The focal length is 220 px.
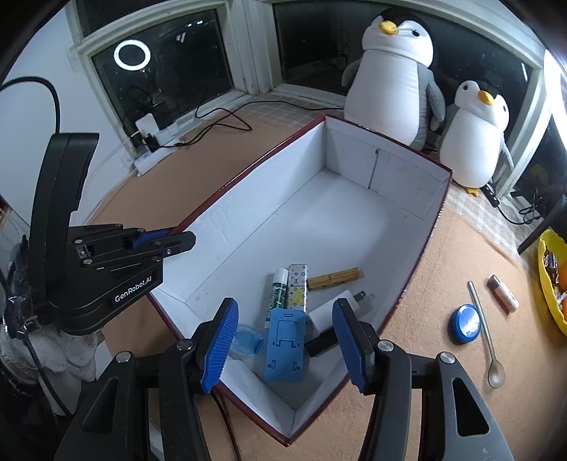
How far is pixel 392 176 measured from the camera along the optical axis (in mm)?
265

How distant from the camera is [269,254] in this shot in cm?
27.5

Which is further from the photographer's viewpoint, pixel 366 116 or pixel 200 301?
pixel 366 116

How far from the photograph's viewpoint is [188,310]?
0.24 m

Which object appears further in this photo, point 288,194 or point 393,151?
point 288,194

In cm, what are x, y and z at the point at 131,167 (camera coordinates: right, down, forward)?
(-37.3, -19.3, 41.3)

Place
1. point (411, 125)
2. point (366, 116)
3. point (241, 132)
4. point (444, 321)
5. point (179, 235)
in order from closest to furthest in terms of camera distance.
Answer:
point (179, 235) → point (444, 321) → point (411, 125) → point (366, 116) → point (241, 132)

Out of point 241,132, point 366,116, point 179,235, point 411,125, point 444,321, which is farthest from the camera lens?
point 241,132

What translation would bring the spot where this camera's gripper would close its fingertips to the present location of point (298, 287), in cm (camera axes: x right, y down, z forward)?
(1.5, 0.9, 10.8)

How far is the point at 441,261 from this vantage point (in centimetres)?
24.4

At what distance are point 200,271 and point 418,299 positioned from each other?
10.44 inches

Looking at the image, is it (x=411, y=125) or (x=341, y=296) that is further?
(x=411, y=125)

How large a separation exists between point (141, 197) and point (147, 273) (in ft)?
1.14

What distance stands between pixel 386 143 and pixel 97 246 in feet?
1.07

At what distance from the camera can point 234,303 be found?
11.3cm

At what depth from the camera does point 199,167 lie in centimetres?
39.0

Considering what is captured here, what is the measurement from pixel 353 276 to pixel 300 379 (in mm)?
126

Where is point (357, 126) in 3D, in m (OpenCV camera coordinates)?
(0.095, -0.156, 0.243)

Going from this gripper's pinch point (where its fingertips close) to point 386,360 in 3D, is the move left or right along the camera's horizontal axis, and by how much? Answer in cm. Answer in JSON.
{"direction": "right", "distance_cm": 3.7}

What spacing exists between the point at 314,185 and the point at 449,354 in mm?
298

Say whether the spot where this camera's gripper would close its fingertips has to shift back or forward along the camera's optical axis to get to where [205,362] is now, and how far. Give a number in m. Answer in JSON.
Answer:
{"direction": "back", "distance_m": 0.060}

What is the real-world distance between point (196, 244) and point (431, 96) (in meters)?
0.43

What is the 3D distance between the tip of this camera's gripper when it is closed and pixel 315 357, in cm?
11.5

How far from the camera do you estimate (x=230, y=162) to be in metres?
0.38

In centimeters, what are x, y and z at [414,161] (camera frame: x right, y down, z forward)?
(16.1, -10.5, 22.2)

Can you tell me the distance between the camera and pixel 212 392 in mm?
195

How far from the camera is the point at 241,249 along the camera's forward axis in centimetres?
28.1
